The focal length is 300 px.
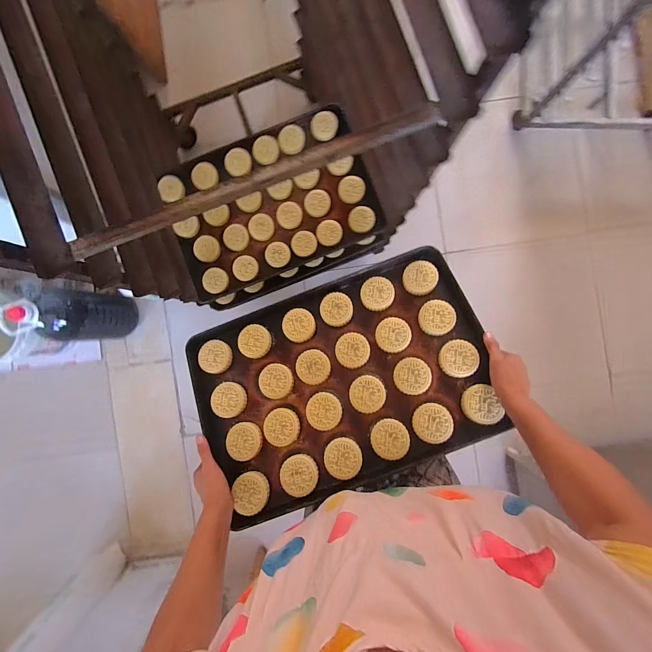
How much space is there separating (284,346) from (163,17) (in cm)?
167.6

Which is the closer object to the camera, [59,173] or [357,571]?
[357,571]

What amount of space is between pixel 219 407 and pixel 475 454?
112.0cm

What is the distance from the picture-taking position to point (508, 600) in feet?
0.66

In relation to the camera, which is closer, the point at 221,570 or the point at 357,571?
the point at 357,571

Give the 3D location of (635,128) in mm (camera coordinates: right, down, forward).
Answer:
(1160, -741, 1110)

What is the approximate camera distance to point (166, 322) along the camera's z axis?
1230mm

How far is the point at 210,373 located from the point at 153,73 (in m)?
1.24

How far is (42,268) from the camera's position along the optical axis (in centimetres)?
40.1

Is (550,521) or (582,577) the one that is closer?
(582,577)

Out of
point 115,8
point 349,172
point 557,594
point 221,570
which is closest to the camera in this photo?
point 557,594

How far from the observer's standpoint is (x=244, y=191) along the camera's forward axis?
0.41 m

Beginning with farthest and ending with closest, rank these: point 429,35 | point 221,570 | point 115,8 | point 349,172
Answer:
1. point 115,8
2. point 349,172
3. point 221,570
4. point 429,35

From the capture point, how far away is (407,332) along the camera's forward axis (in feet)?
1.99

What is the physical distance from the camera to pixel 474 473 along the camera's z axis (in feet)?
4.03

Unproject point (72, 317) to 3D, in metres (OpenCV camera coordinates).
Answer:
(-0.833, -0.027, 0.973)

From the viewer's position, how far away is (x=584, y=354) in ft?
4.12

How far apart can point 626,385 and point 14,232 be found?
1809 millimetres

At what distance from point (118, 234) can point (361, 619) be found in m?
0.49

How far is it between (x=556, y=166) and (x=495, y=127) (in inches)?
12.61

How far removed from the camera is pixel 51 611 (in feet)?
3.27

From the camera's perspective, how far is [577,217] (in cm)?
122.4

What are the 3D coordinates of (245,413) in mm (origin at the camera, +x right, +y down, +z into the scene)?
(-170, 185, 626)
